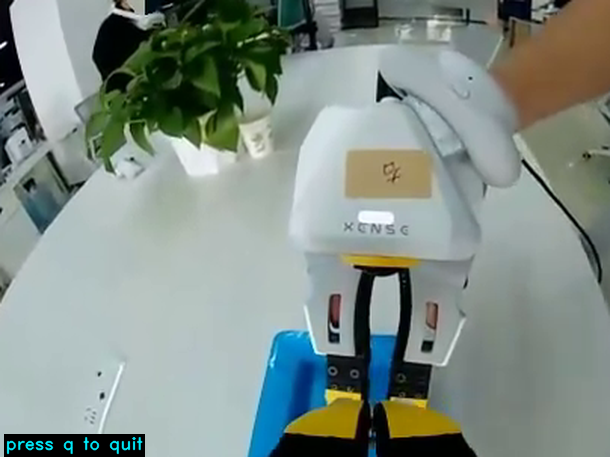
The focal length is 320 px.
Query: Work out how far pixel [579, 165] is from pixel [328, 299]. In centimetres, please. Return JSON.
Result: {"answer_cm": 229.5}
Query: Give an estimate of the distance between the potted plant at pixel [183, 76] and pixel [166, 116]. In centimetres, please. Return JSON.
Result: {"answer_cm": 6.8}
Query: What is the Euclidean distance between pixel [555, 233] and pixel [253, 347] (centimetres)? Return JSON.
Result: {"answer_cm": 40.1}
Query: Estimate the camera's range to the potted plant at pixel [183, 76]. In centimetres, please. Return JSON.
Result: {"answer_cm": 41.1}
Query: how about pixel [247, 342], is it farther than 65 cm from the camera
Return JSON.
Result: {"answer": false}
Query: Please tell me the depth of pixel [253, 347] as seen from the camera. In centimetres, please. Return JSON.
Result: {"answer_cm": 31.0}
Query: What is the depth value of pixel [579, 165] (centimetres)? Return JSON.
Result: {"answer_cm": 152.1}
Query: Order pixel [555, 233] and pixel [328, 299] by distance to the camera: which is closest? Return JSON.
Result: {"answer": "pixel [328, 299]"}
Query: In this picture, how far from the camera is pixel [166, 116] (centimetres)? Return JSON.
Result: {"answer_cm": 44.2}
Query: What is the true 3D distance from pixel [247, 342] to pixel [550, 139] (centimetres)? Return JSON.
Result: {"answer_cm": 251.2}
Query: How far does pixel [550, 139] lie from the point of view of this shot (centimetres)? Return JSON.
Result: {"answer_cm": 180.0}
